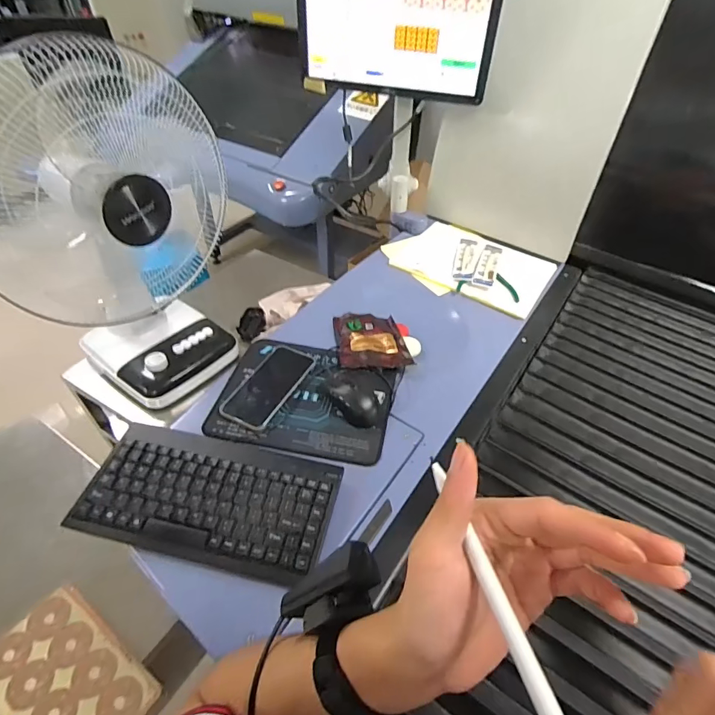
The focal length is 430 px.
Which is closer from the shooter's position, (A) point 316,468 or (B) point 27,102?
(A) point 316,468

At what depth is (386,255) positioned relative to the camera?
0.959 metres

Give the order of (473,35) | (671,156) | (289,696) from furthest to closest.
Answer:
(671,156) → (473,35) → (289,696)

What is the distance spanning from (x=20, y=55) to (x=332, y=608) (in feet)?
2.729

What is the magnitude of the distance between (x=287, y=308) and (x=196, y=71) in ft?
4.897

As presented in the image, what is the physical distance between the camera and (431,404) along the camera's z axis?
677 mm

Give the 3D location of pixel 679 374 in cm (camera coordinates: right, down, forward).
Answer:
(57.5, 3.2, 74.3)

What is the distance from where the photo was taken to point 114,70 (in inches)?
29.59

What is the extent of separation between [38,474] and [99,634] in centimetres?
48.7

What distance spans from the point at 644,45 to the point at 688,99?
512mm

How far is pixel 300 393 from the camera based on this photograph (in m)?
0.672

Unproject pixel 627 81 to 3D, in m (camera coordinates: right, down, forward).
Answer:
(0.494, -0.502, 0.759)

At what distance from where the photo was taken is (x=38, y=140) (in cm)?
68.0

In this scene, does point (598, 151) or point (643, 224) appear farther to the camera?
point (643, 224)

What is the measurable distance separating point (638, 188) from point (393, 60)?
0.934 m

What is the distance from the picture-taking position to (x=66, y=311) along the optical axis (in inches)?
33.73

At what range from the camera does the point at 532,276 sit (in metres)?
0.917

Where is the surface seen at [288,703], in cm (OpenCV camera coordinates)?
(-4.7, 24.1, 30.4)

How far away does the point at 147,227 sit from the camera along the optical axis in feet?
2.630

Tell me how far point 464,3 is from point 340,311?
1.897ft

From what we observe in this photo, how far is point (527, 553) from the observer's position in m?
0.236

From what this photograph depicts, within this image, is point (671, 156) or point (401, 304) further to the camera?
point (671, 156)

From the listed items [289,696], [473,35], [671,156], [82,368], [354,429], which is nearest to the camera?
[289,696]
